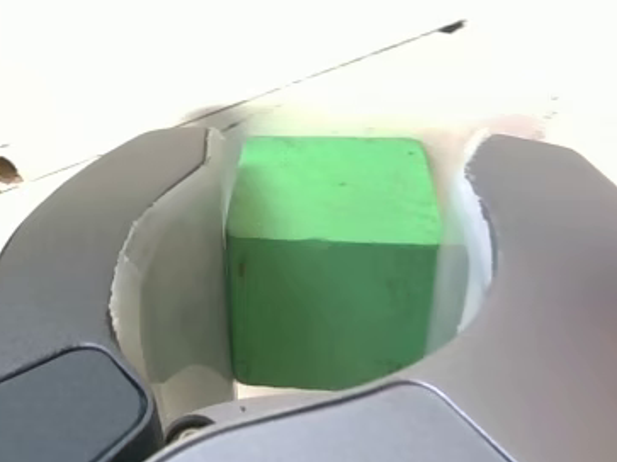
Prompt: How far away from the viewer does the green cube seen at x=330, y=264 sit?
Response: 117 mm

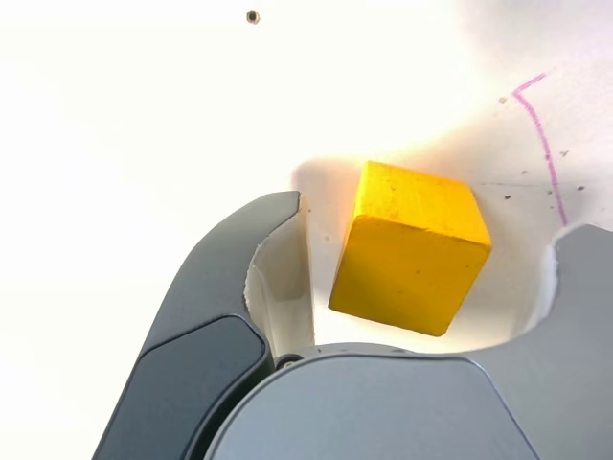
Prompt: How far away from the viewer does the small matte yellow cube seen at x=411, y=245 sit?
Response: 107 mm

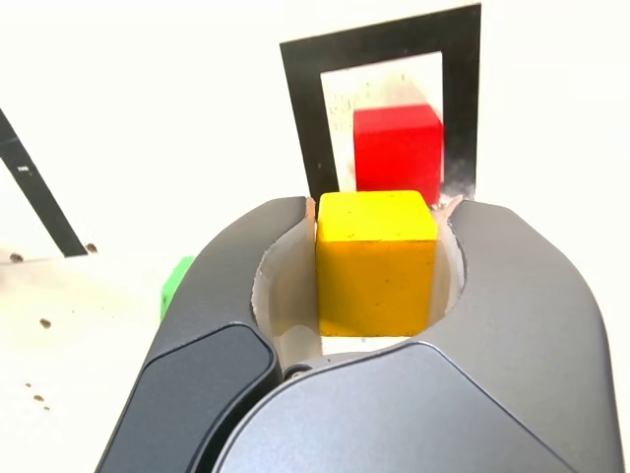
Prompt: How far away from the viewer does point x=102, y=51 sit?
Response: 202 mm

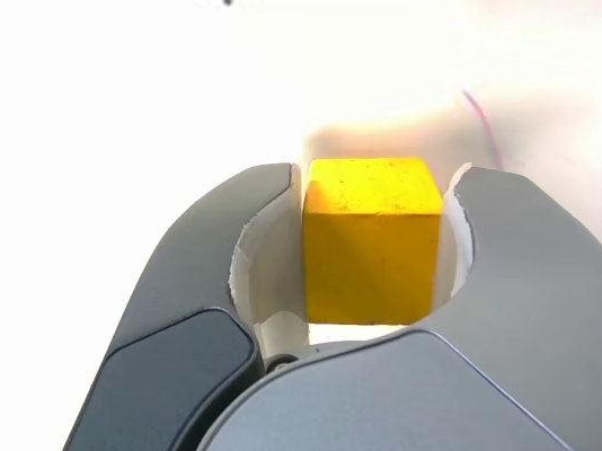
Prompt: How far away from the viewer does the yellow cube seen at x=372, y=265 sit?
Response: 115 mm

